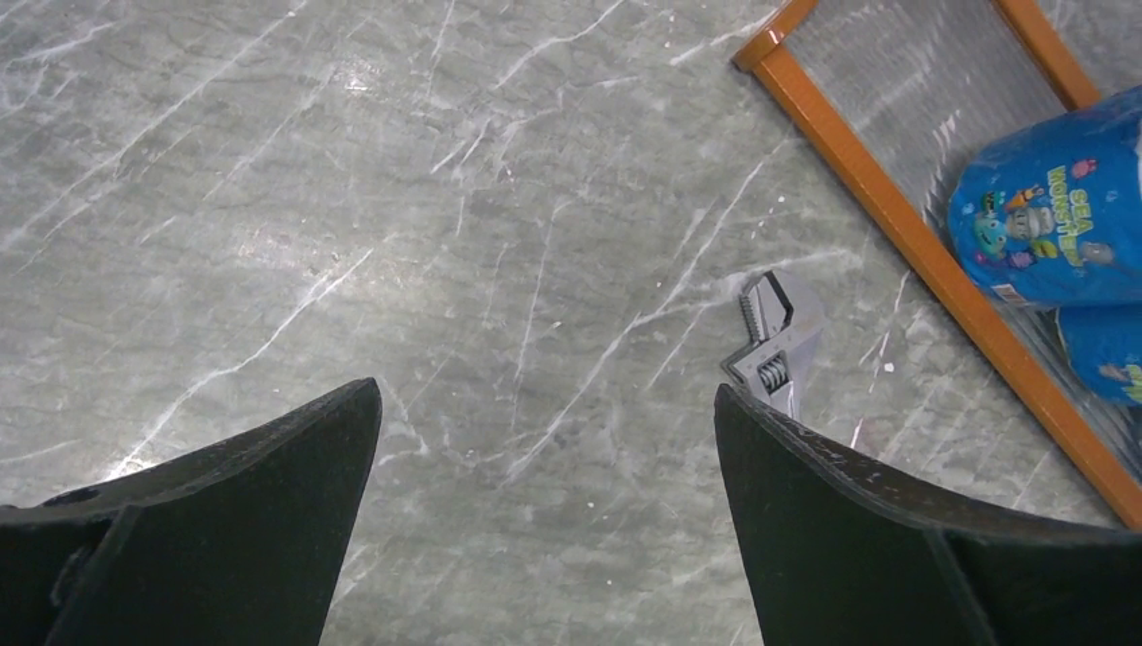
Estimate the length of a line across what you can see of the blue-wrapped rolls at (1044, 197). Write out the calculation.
True span: about 10.0 cm
Edges: (1044, 123), (1044, 303)
Span in the image = 303 - 123 = 180 px
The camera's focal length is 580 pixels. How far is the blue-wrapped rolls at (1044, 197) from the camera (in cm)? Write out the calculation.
Distance from the camera = focal length * true span / span in the image = 580 * 10.0 / 180 = 32.2 cm
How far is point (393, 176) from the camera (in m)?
0.29
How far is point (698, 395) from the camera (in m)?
0.33
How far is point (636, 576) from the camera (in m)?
0.32
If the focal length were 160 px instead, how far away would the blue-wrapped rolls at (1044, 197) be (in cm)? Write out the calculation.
Distance from the camera = focal length * true span / span in the image = 160 * 10.0 / 180 = 8.9 cm
